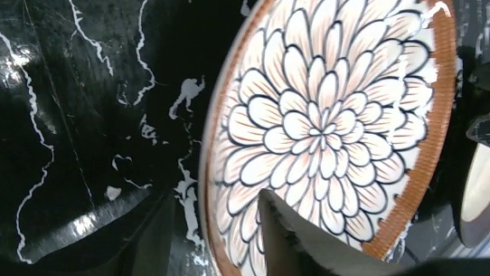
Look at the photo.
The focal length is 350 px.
the cream dark-rimmed plate at column 484, row 194 left-right relation to gripper	Right.
fingertips to the brown-rimmed floral-petal plate at column 328, row 112	0.096 meters.
fingertips to the cream dark-rimmed plate at column 484, row 194 along approach axis	0.151 meters.
